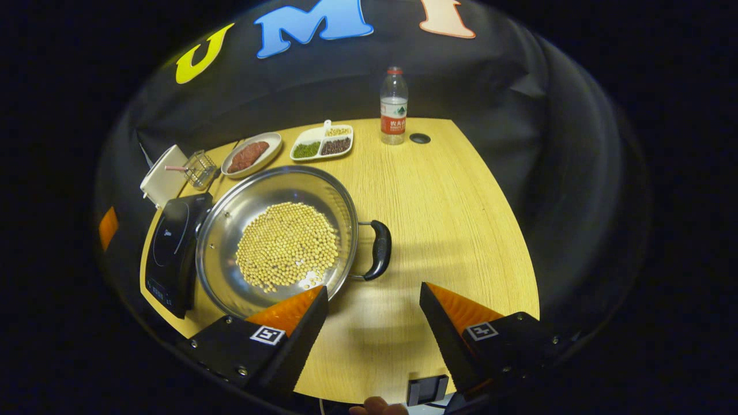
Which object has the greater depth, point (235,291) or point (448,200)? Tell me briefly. Point (448,200) is the farther one.
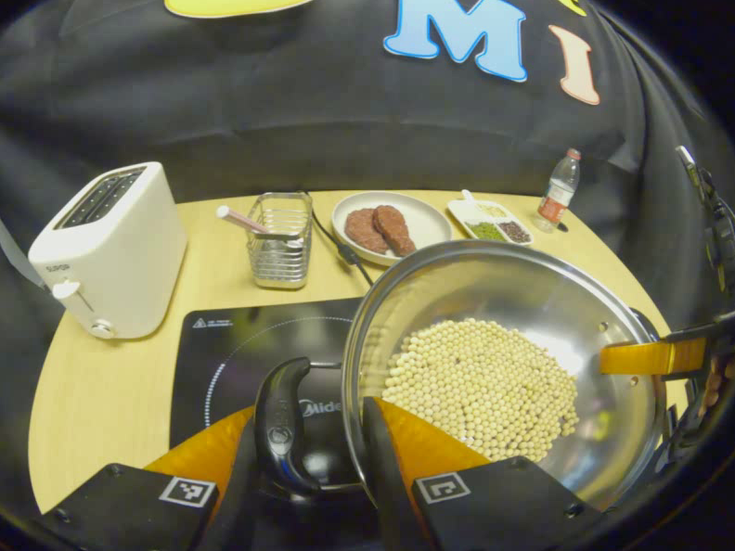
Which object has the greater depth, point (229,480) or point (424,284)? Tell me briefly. Point (424,284) is the farther one.
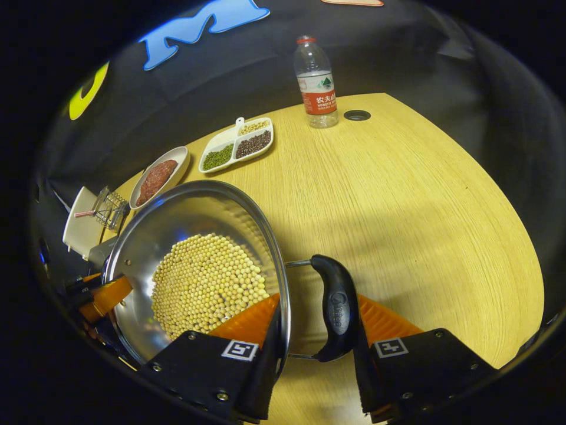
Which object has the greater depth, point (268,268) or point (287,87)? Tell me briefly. Point (287,87) is the farther one.
